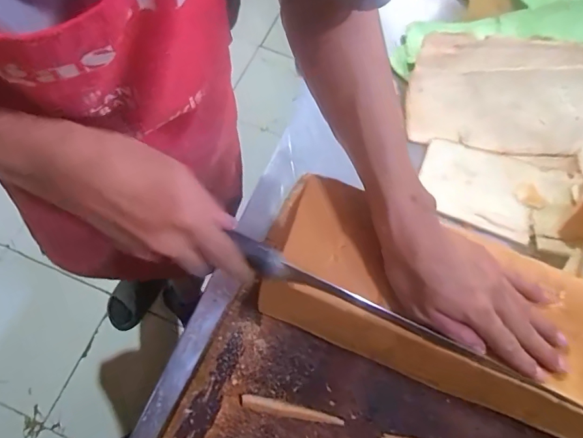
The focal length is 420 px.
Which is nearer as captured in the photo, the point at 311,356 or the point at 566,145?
the point at 311,356

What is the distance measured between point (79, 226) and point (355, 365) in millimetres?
550

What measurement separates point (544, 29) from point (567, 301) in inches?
17.94

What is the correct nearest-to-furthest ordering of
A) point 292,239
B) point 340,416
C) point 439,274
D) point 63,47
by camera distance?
point 63,47, point 439,274, point 292,239, point 340,416

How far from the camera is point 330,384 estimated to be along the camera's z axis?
0.460 m

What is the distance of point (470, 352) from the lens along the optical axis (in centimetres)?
36.5

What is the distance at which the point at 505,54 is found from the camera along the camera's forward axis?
0.626 meters

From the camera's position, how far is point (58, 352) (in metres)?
1.244

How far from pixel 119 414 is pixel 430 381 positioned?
103.4cm

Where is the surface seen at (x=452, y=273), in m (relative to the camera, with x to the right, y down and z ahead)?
(0.128, 0.045, 0.356)

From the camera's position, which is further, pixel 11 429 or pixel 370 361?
pixel 11 429

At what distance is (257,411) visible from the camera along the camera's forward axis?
1.420 ft

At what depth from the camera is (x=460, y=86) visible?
65.0cm

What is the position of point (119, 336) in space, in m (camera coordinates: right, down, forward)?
(-0.537, 0.365, 1.234)

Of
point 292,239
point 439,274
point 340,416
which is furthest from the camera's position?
point 340,416

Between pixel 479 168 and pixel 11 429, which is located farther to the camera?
pixel 11 429

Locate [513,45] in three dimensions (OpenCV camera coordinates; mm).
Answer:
(302, -239, 626)

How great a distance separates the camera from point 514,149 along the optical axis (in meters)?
0.626

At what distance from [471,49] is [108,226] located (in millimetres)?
579

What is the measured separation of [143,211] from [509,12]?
0.693 meters

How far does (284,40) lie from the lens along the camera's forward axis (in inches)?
64.96

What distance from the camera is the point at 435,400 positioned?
0.462 meters

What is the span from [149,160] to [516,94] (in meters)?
0.543
